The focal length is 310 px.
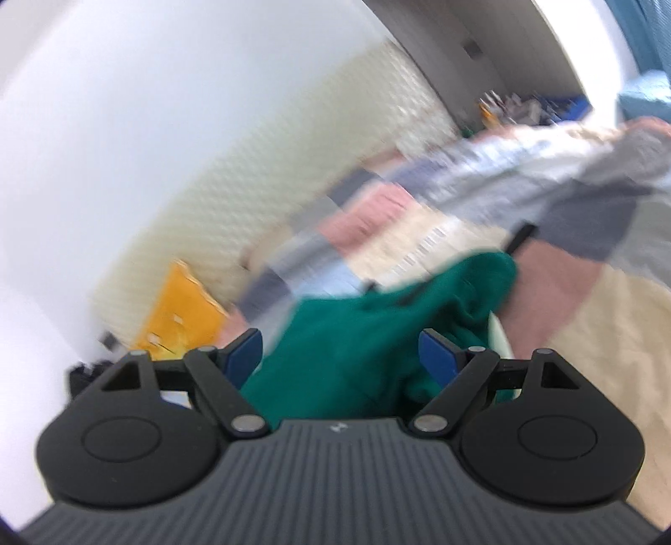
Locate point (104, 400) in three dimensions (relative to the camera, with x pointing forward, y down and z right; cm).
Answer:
(5.3, 3.4, -5.7)

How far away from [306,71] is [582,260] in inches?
48.95

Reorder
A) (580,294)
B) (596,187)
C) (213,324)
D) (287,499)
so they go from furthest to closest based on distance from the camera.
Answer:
(213,324) > (596,187) > (580,294) > (287,499)

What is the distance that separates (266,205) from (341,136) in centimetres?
39.9

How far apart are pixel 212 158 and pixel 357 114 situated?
623mm

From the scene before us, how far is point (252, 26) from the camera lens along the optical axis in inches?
41.28

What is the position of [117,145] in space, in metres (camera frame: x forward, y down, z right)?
(1.082, -0.527, -1.029)

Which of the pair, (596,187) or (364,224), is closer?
(596,187)

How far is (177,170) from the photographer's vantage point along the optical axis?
116.4 centimetres

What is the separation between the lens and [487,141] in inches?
32.75

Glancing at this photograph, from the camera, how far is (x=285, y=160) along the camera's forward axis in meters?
1.156

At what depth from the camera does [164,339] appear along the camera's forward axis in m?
1.079

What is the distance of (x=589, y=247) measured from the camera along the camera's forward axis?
311 mm

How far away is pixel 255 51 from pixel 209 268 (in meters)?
0.955

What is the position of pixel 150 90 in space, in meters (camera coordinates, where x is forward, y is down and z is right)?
(1.046, -0.759, -0.859)

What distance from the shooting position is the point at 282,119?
44.46 inches

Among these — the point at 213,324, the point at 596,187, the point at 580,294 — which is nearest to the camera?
the point at 580,294

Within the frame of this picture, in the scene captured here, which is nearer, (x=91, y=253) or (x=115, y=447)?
(x=115, y=447)

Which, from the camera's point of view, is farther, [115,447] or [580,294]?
[580,294]

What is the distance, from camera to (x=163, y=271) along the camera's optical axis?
1179mm

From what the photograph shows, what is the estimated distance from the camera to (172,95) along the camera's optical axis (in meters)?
1.077

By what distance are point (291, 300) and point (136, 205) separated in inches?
36.74

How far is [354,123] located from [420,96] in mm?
324
